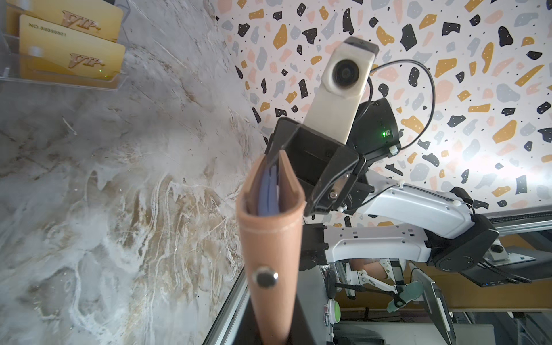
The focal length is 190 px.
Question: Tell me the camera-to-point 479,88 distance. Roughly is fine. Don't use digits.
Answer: fifty-five centimetres

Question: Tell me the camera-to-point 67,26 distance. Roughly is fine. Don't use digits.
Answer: nineteen centimetres

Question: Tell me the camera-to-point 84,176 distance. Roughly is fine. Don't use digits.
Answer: twenty-one centimetres

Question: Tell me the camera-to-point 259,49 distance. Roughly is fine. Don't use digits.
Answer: sixty-four centimetres

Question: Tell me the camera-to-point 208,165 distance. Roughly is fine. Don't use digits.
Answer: thirty-eight centimetres

